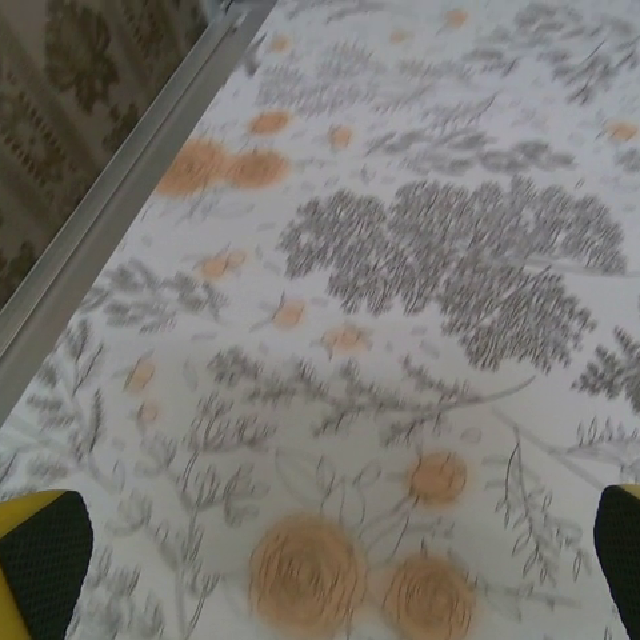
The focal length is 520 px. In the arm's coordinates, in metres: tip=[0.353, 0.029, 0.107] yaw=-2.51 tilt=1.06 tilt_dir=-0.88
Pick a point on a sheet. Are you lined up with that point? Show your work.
Sheet: pixel (426, 299)
Where the gripper would land if lowered straight down: (368, 585)
Offset right in the image ≈ 0.031 m
Offset up in the image ≈ 0.111 m
Image right, in the arm's axes = (cos(yaw), sin(yaw)) = (cos(-2.51), sin(-2.51)) = (-0.807, -0.590)
Image up, in the arm's axes = (-sin(yaw), cos(yaw)) = (0.590, -0.807)
Move = offset right · image right + offset up · image up = 0.031 · (-0.807, -0.590) + 0.111 · (0.590, -0.807) = (0.040, -0.108) m
Target = tip + move = (0.353, 0.029) + (0.040, -0.108) = (0.393, -0.079) m
Length of the move = √(0.040² + (-0.108)²) = 0.115 m
Lined up (within 0.02 m)? 0.115 ≥ 0.02, so no
